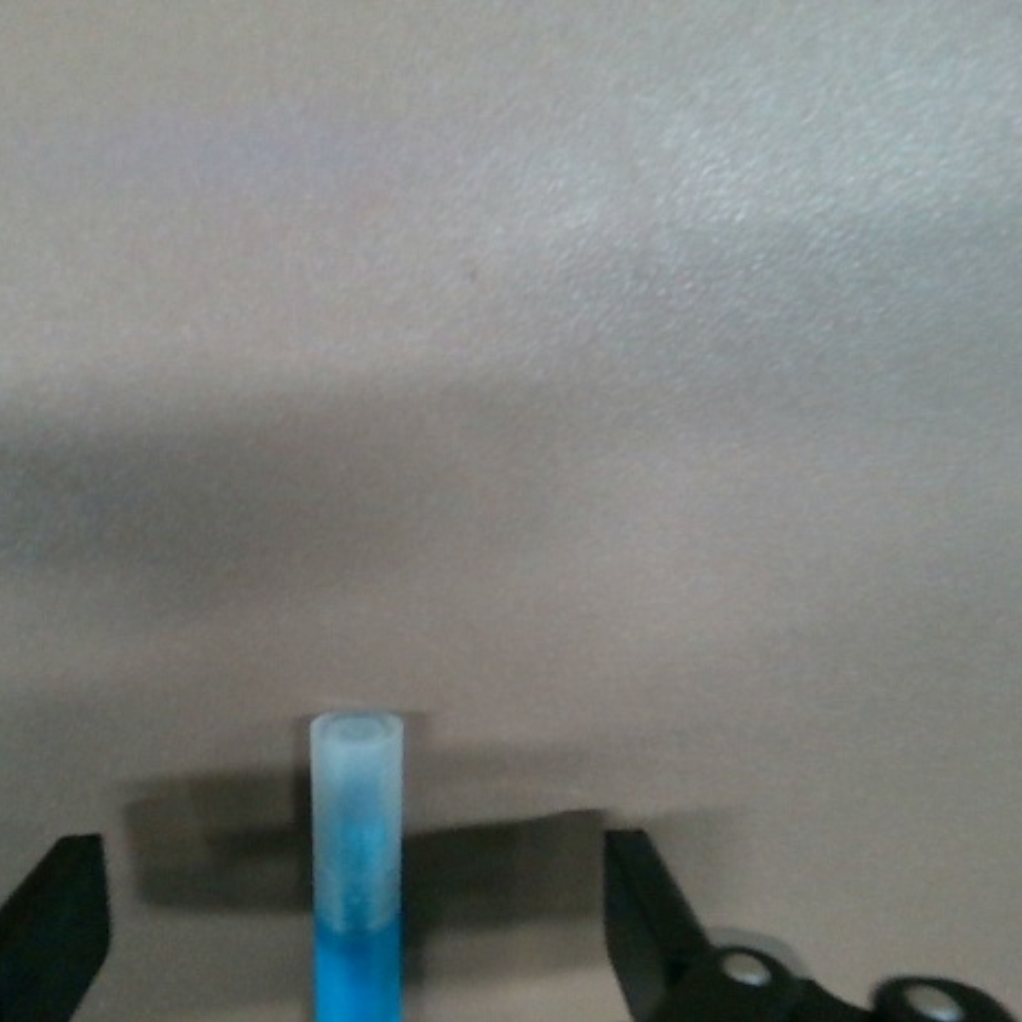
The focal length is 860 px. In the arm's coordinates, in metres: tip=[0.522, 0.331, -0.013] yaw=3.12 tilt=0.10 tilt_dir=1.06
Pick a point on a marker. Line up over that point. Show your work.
Marker: at (358, 885)
Where the gripper would land: (356, 847)
Error right in the image ≈ 0.002 m
Error up in the image ≈ 0.005 m, ignoring height (the point only appears below the landing spot because of the viewpoint)
Image right, in the arm's axes = (cos(yaw), sin(yaw)) = (cos(3.12), sin(3.12)) = (-1.000, 0.022)
Image up, in the arm's axes = (-sin(yaw), cos(yaw)) = (-0.022, -1.000)
Move = error right × image right + error up × image up = 0.002 × (-1.000, 0.022) + 0.005 × (-0.022, -1.000) = (-0.002, -0.005) m
New position = tip + move = (0.522, 0.331) + (-0.002, -0.005) = (0.520, 0.326) m
Distance to move = √((-0.002)² + (-0.005)²) = 0.005 m
Lined up to begin with (within 0.02 m)? 0.005 < 0.02, so yes
